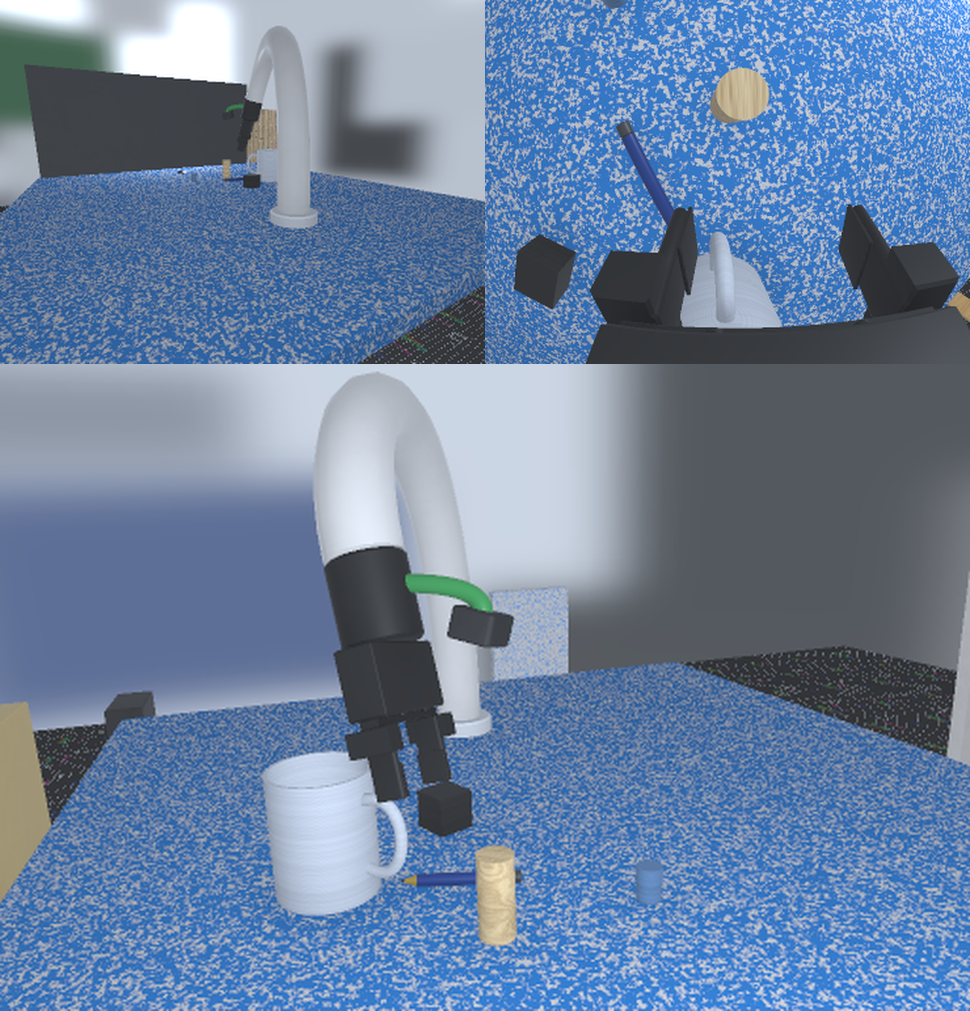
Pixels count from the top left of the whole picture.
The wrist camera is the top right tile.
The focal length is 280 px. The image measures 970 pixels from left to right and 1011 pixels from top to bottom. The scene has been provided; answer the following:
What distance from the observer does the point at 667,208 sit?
0.203 metres

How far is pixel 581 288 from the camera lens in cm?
21.8

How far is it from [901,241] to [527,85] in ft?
1.224

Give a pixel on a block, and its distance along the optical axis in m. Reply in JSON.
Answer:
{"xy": [543, 270], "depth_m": 0.173}

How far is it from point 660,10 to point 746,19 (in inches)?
2.63

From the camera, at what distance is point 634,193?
0.209 metres

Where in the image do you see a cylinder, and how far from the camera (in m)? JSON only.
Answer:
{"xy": [739, 96], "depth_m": 0.142}

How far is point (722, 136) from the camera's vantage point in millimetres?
209

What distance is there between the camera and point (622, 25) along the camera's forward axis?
0.184 m

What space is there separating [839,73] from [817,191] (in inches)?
3.96

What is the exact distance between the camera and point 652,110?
0.199 metres

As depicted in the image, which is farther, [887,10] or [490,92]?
[887,10]

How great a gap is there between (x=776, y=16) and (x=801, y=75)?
53 mm

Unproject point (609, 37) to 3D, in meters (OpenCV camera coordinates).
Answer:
(-0.092, -0.111, 0.185)

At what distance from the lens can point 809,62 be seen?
205mm

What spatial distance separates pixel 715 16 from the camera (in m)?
0.191

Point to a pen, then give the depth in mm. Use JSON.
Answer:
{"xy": [645, 170], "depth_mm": 196}

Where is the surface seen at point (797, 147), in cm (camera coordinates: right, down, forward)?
(5.5, -2.7, 21.6)
